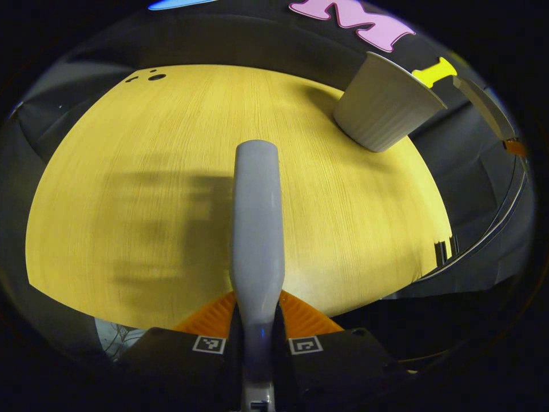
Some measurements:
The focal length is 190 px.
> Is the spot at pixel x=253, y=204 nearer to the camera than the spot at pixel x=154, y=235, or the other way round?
the spot at pixel x=253, y=204
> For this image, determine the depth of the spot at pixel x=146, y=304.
14.0 cm
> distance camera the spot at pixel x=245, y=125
27.9 cm
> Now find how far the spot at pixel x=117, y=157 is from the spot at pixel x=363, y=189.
41.4 cm
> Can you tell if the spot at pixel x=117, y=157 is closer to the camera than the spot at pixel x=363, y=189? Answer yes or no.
yes
